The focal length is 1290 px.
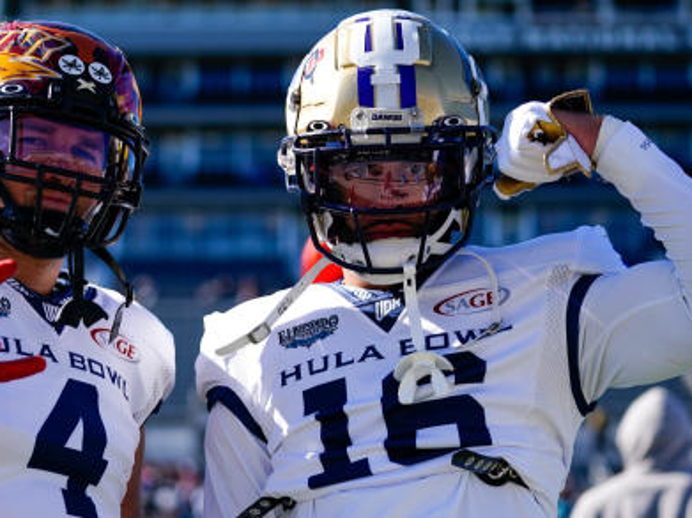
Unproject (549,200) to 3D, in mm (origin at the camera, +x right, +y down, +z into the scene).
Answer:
(5441, -1566, 34971)

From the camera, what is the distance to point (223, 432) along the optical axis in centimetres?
284

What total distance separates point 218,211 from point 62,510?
3268 centimetres

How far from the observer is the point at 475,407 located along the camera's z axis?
263cm

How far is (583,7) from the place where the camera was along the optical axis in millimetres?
37124

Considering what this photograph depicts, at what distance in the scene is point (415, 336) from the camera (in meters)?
2.64

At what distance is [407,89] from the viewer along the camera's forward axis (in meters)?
2.86

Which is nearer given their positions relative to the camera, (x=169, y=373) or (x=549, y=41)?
(x=169, y=373)

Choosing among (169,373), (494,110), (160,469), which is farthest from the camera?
(494,110)

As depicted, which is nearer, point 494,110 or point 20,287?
point 20,287

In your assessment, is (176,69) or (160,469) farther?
(176,69)

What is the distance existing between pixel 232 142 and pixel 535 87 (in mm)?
8561

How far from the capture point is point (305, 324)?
283 centimetres

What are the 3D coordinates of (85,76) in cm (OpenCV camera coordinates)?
(-57, -40, 278)

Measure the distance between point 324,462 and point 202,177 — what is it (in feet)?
107

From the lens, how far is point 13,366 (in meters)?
2.18

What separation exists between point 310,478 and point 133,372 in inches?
20.1

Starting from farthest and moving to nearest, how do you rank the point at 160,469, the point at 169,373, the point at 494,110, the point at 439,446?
1. the point at 494,110
2. the point at 160,469
3. the point at 169,373
4. the point at 439,446

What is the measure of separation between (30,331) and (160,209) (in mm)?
32389

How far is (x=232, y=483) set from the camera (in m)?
2.83

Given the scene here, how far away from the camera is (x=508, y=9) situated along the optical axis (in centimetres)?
3670

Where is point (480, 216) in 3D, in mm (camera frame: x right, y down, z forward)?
(3624, -1148, 35132)

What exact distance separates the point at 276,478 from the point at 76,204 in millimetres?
712
